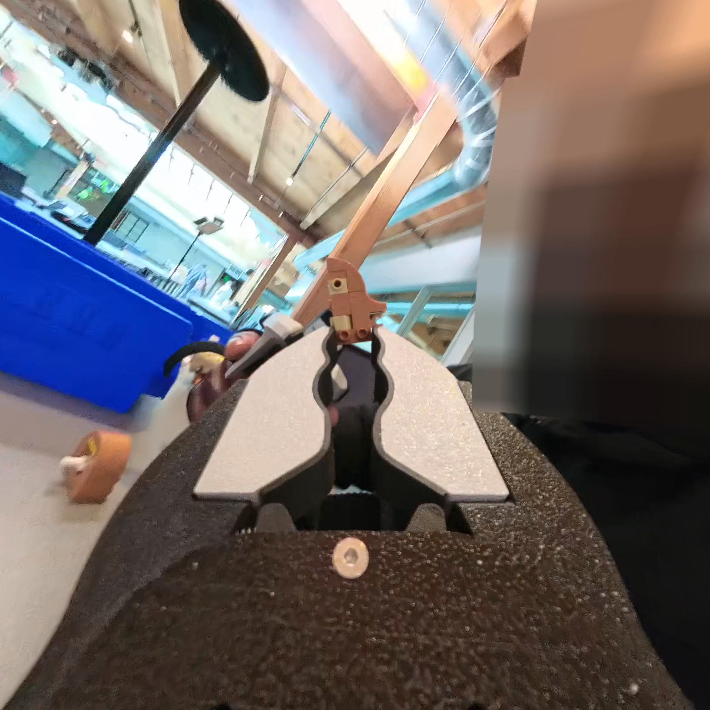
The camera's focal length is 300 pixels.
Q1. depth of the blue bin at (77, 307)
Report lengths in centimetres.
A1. 23.2

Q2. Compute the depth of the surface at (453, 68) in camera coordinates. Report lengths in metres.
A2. 1.537

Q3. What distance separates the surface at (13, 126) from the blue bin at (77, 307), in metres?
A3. 7.502

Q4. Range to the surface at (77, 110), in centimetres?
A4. 472.7

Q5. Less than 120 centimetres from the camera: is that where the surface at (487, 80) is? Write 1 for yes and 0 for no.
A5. 0

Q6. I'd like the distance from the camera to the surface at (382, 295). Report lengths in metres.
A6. 4.495

